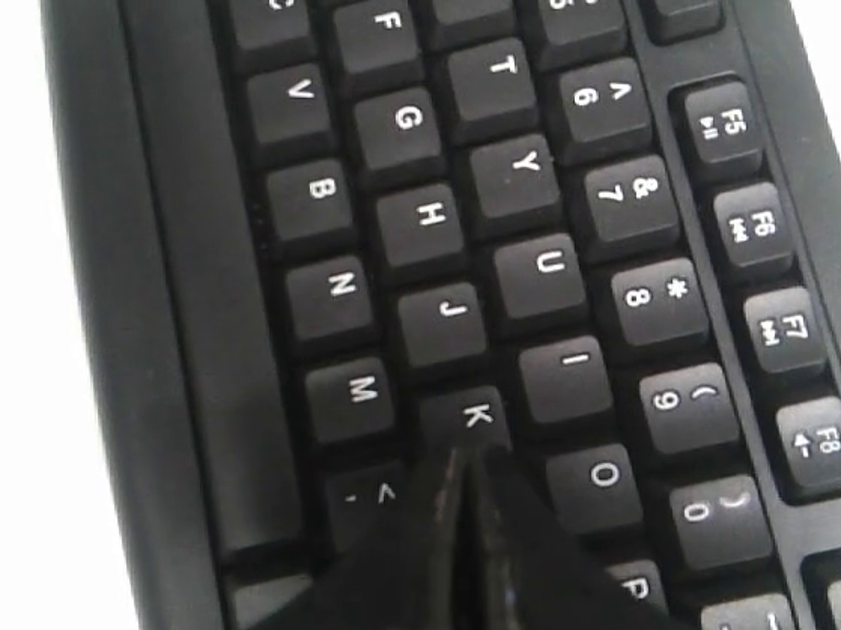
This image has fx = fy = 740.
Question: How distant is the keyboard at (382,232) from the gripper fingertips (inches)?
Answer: 2.2 in

